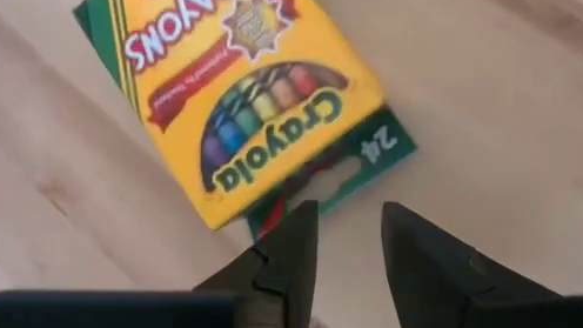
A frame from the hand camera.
camera to the surface at (413, 288) longer than camera to the surface at (240, 25)? (yes/no)
Answer:
No
From the camera, how far is the Crayola crayon box located at (250, 80)?
Answer:
4.8 inches
Does the camera see the surface at (80, 276) from a shorter distance than the surface at (429, 234)? (yes/no)
Answer:
No
So which is further, the surface at (442, 266) or the surface at (538, 221)?
Answer:
The surface at (538, 221)
camera to the surface at (280, 261) distance pls
Answer:
2.7 inches
